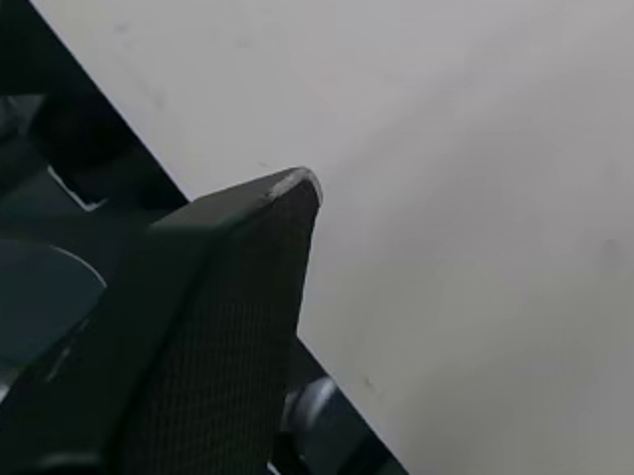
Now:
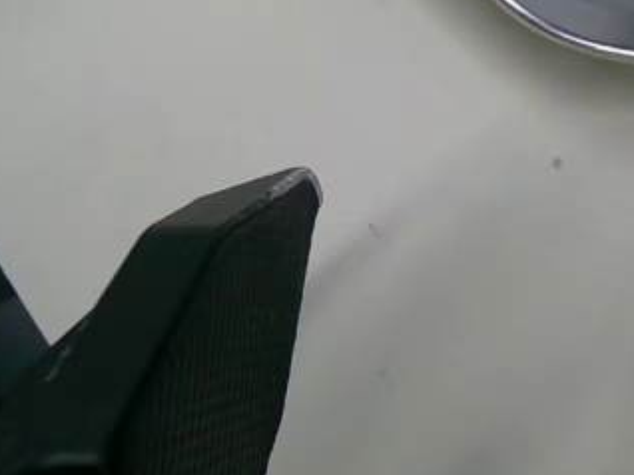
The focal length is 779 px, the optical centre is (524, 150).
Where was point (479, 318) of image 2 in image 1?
[479, 35]
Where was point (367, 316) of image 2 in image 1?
[371, 34]
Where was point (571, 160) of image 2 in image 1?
out of view
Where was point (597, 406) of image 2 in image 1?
[593, 111]
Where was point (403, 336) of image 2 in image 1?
[406, 51]
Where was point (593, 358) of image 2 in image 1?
[589, 69]
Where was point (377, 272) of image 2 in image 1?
out of view
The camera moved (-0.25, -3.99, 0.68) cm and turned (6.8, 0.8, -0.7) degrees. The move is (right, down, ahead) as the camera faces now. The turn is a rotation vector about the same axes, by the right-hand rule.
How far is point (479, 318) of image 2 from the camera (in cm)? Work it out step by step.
Match in image 1: (479, 35)
Lens distortion: small
Corrected for the turn = (479, 35) rotated by (-6.8, -0.8, 0.7) degrees = (469, 128)
Parallax in y = 128 − 318 = -190 px
Pixels from centre = 128 − 150 = -22 px
Depth = (focal length × move down − pixels from centre × move ahead) / parallax = (779 × (-3.99) − (-22) × 0.68) / (-190) = (-3108.21 − (-14.96)) / (-190) = -3093.25 / (-190) = 16.3 cm
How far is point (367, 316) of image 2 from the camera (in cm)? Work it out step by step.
Match in image 1: (371, 34)
Lens distortion: small
Corrected for the turn = (371, 34) rotated by (-6.8, -0.8, 0.7) degrees = (362, 125)
Parallax in y = 125 − 316 = -191 px
Pixels from centre = 125 − 150 = -25 px
Depth = (focal length × move down − pixels from centre × move ahead) / parallax = (779 × (-3.99) − (-25) × 0.68) / (-191) = (-3108.21 − (-17)) / (-191) = -3091.21 / (-191) = 16.2 cm
